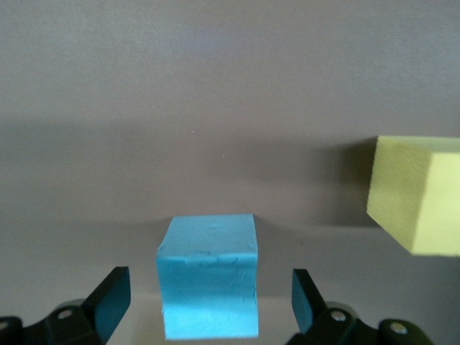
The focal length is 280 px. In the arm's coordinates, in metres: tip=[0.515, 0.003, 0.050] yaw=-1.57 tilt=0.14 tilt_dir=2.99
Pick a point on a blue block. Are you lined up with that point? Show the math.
Blue block: at (206, 255)
Going straight down, the gripper lands at: (213, 273)
Error right in the picture ≈ -0.004 m
Error up in the picture ≈ 0.010 m
Picture right, in the arm's axes = (cos(yaw), sin(yaw)) = (cos(-1.57), sin(-1.57)) = (0.001, -1.000)
Picture up, in the arm's axes = (-sin(yaw), cos(yaw)) = (1.000, 0.001)
Move = error right × picture right + error up × picture up = -0.004 × (0.001, -1.000) + 0.010 × (1.000, 0.001) = (0.010, 0.004) m
Goal = tip + move = (0.515, 0.003) + (0.010, 0.004) = (0.525, 0.007) m
Distance to move = √(0.010² + 0.004²) = 0.011 m
Lined up (within 0.02 m)? 0.011 < 0.02, so yes
